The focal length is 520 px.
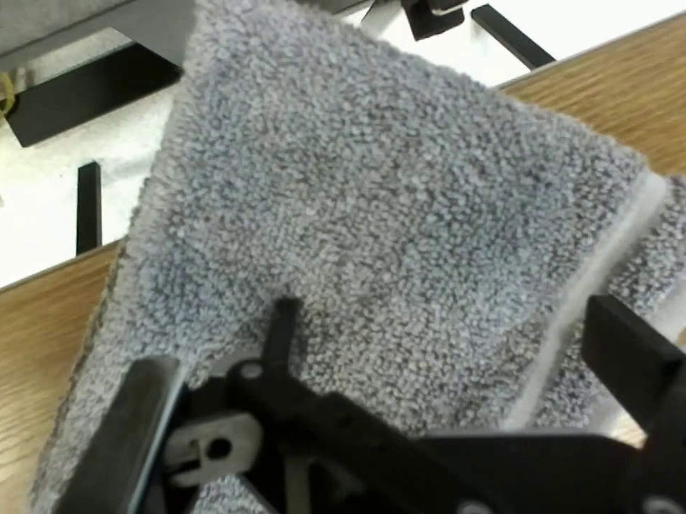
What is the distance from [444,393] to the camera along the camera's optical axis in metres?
0.16

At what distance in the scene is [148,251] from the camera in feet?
0.49

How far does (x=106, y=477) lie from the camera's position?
0.273 ft

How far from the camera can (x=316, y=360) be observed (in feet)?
0.51

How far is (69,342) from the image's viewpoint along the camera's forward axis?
0.17m

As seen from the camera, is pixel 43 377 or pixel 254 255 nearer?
pixel 254 255

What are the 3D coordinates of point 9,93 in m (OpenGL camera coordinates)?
(-0.504, 0.249, -0.811)

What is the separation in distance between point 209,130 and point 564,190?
0.335 ft

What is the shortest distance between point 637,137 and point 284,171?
0.12 metres

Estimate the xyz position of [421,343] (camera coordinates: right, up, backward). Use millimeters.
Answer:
(24, -26, -155)

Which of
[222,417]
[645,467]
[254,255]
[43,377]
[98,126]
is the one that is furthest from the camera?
[98,126]

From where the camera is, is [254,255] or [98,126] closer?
[254,255]

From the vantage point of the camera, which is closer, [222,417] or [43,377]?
[222,417]

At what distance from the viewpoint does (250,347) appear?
15.7 cm

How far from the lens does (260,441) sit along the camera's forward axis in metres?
0.11

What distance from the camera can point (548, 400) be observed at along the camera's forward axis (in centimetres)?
16.5

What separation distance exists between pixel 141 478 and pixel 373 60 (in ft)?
0.38

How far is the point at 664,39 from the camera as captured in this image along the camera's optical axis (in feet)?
0.56

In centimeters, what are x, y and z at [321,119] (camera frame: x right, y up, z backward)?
(-0.6, 3.8, -14.7)

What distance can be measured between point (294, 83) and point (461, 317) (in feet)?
0.27

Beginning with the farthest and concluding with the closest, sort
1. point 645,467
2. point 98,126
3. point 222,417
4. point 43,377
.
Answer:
point 98,126
point 43,377
point 222,417
point 645,467

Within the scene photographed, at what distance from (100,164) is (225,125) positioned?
83.7cm

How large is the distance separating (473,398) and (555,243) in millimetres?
53
